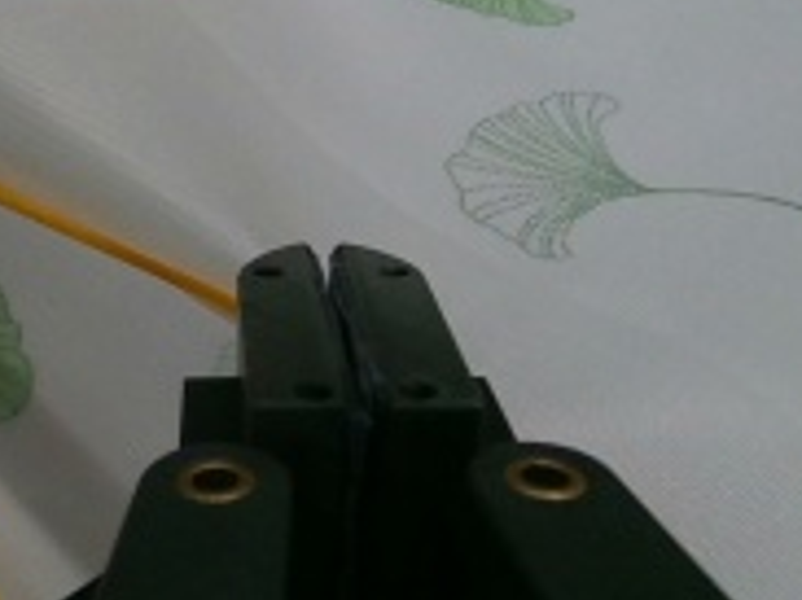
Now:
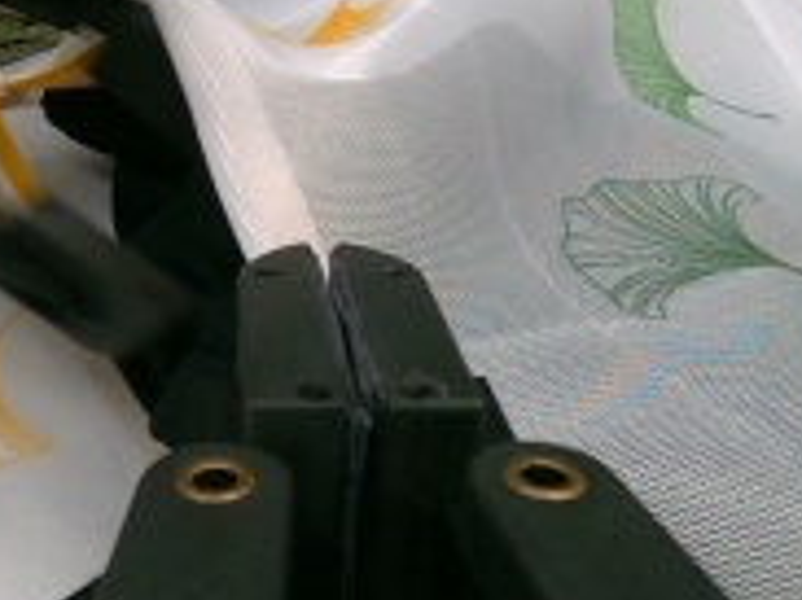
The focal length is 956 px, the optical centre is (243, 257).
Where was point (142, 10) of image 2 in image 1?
moved
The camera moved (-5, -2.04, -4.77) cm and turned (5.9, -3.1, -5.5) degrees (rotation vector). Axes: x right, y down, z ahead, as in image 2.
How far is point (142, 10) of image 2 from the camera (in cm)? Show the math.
In image 1: it moved, so can't triangulate
Depth: about 20.7 cm
